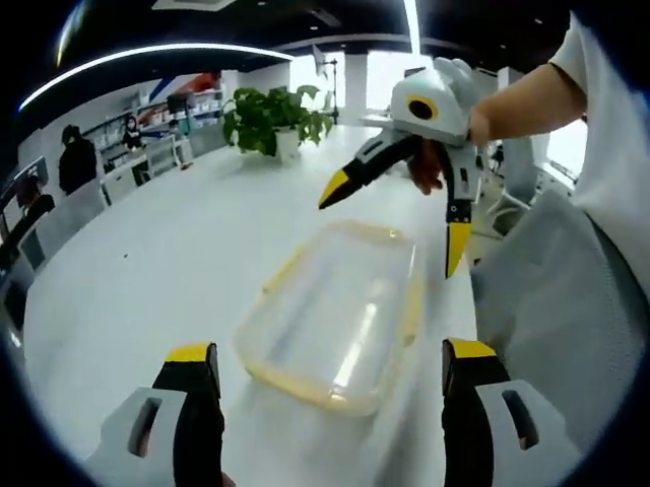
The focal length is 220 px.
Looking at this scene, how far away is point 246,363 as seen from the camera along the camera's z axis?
171mm

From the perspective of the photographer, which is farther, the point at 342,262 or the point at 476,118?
the point at 342,262

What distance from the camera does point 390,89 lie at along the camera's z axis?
4.036m

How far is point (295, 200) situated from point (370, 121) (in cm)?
332.2

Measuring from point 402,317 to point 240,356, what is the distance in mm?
175

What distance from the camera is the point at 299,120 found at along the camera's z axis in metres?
0.623

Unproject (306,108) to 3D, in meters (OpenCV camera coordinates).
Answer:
(-0.080, -0.456, 0.616)

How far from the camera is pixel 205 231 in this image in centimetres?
35.2

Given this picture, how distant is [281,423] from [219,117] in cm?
645.3

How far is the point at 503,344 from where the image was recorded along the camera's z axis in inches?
6.42

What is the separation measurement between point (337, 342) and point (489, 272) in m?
0.225

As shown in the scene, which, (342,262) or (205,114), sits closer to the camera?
(342,262)

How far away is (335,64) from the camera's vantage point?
1.535 metres

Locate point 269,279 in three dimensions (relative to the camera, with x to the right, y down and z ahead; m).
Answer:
(-0.077, 0.045, 0.263)

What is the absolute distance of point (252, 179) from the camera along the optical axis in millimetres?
562

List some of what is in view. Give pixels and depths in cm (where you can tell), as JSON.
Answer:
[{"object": "white table", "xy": [152, 244], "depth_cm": 32.1}, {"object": "clear plastic food container", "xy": [335, 308]}, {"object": "potted plant", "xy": [272, 117], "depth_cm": 55.2}]

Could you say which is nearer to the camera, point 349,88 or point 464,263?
point 464,263

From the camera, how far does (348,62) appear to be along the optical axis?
398.7cm
